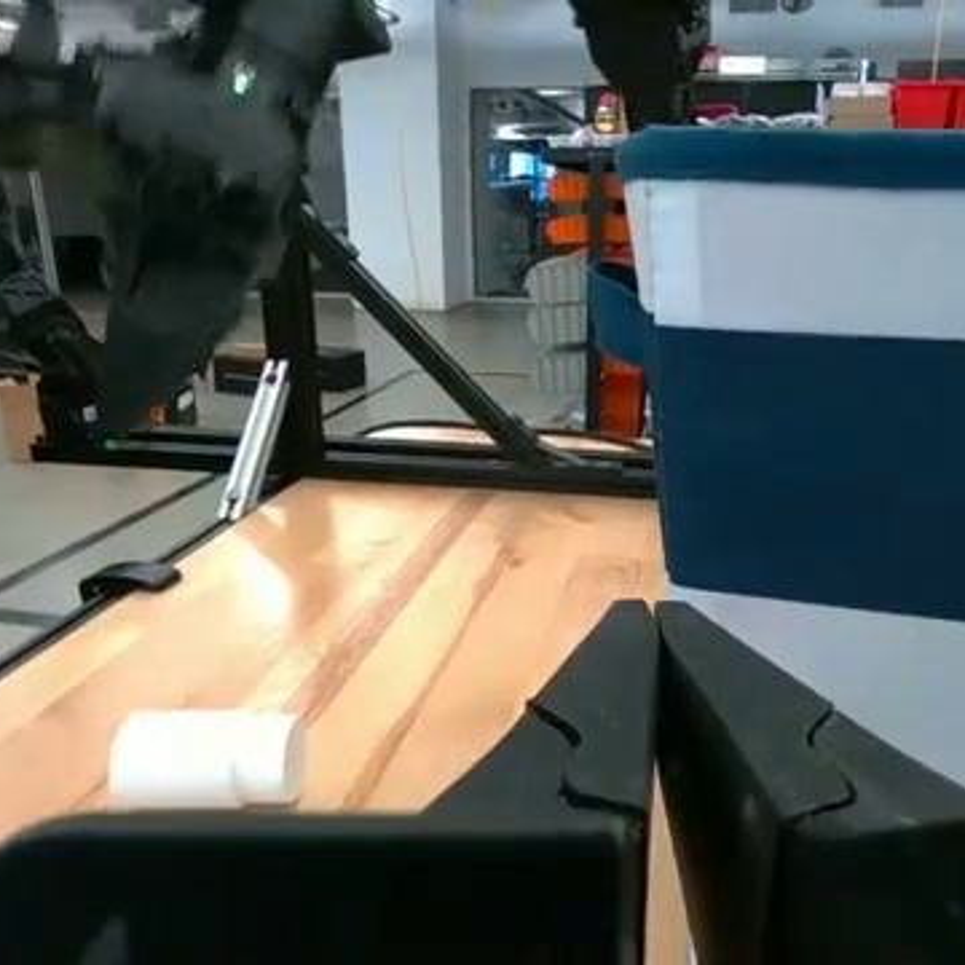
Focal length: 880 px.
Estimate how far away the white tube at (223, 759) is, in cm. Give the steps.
True size ~ 8.0 cm
Edge pixels: (111, 759), (304, 759)
Size in pixels = 304 - 111 = 193 px
Depth = focal length * true size / size in pixels = 880 * 8.0 / 193 = 36.5 cm
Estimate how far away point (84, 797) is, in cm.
37.8
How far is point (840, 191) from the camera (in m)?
0.16
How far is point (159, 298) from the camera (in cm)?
29.5
